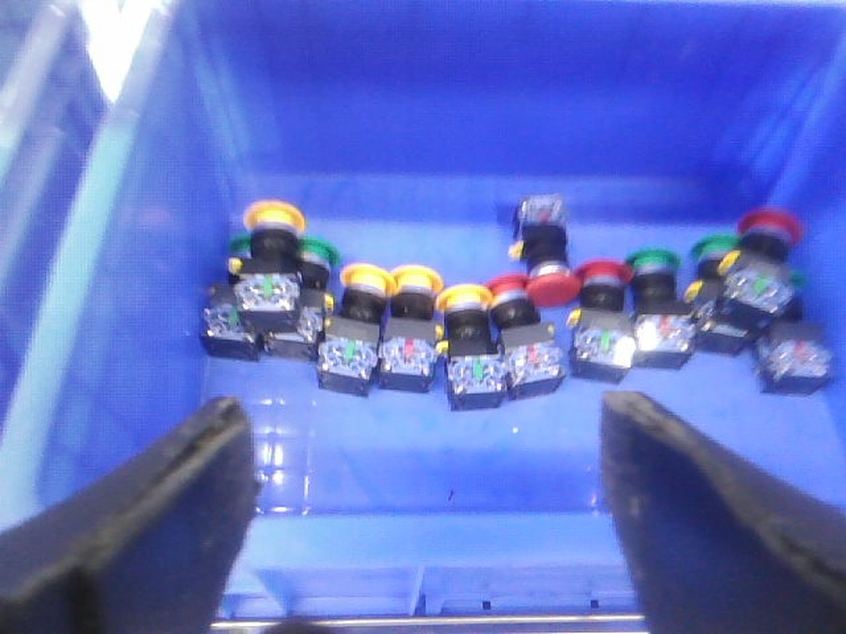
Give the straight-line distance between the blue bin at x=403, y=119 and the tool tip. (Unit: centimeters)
Roughly 37.5cm
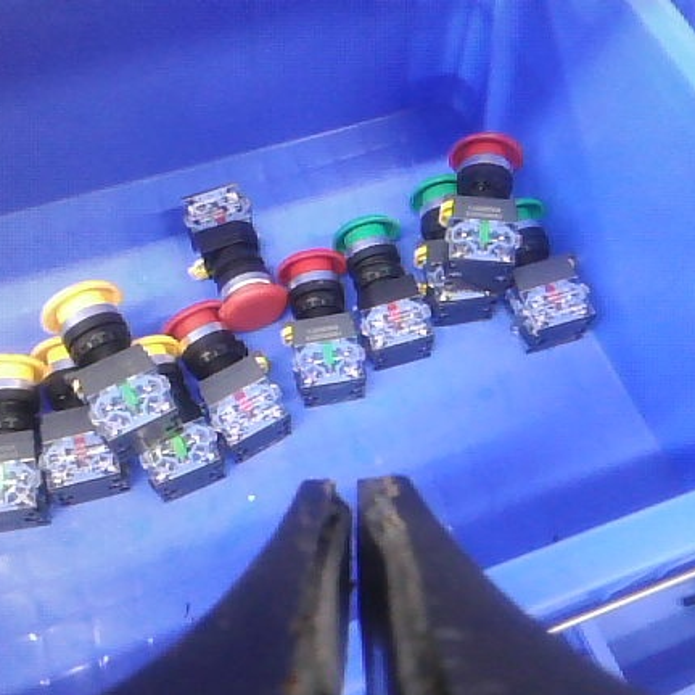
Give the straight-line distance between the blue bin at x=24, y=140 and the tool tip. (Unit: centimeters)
Roughly 37.0cm
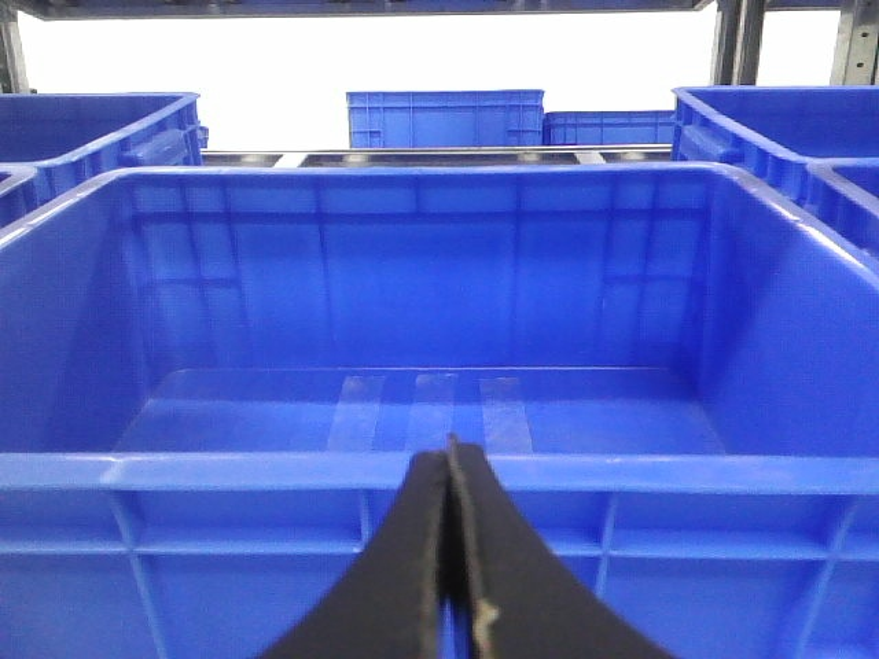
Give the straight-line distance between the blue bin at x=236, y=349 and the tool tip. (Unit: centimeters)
Roughly 41.9cm
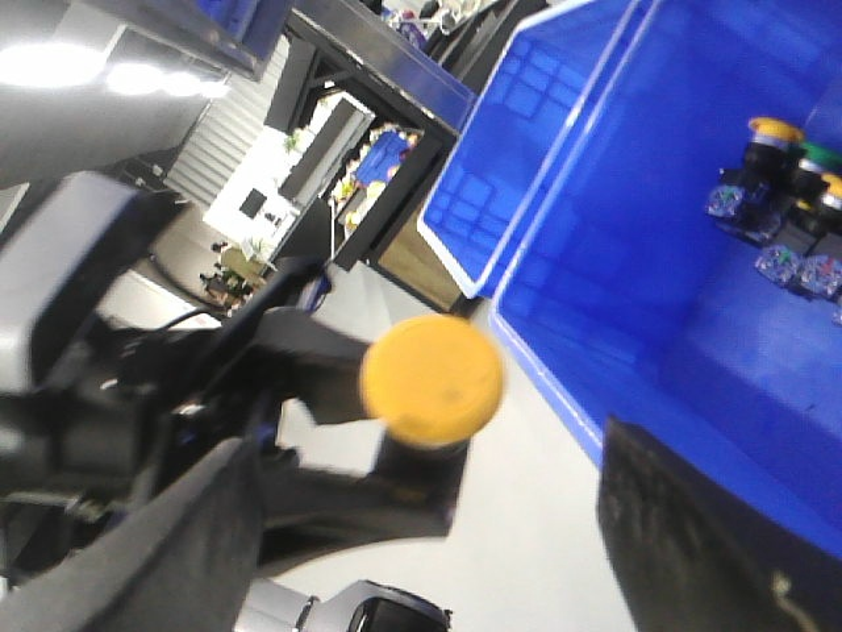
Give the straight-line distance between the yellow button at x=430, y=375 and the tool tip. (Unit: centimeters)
Roughly 5.7cm
